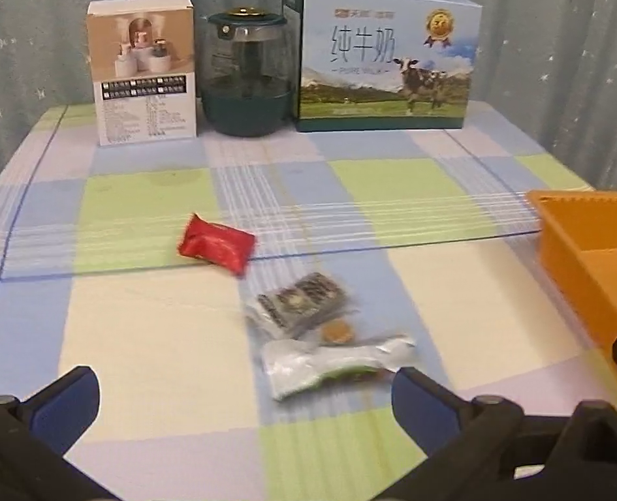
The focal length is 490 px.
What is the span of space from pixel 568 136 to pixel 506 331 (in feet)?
3.242

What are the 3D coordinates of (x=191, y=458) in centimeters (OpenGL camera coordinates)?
(-7.2, -13.4, -28.5)

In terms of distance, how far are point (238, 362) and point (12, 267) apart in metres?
0.243

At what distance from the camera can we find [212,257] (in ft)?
1.398

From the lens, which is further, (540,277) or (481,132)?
(481,132)

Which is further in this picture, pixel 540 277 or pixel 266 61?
pixel 266 61

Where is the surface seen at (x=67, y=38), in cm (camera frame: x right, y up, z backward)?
(-39.7, 36.4, -69.6)

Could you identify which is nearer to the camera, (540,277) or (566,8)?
(540,277)

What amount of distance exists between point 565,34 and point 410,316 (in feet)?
2.927

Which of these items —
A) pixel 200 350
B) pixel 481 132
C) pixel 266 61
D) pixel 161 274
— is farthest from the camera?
pixel 481 132

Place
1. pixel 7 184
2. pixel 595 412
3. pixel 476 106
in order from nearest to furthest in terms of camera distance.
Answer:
pixel 595 412 < pixel 7 184 < pixel 476 106

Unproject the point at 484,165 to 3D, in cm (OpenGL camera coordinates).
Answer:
(24.9, 11.8, -64.6)

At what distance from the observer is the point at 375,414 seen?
32.7cm

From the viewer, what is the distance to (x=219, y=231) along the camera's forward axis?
431 millimetres

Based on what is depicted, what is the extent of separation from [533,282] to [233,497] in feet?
1.157

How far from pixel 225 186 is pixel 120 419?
0.310 meters

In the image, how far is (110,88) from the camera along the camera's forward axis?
55.9 cm

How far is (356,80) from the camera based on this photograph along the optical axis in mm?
648

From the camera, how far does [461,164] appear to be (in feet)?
2.103

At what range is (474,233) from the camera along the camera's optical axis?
51.2 cm

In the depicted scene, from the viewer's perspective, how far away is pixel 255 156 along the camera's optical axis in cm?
60.7

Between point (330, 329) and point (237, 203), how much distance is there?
201mm

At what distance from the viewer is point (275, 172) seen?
578 mm
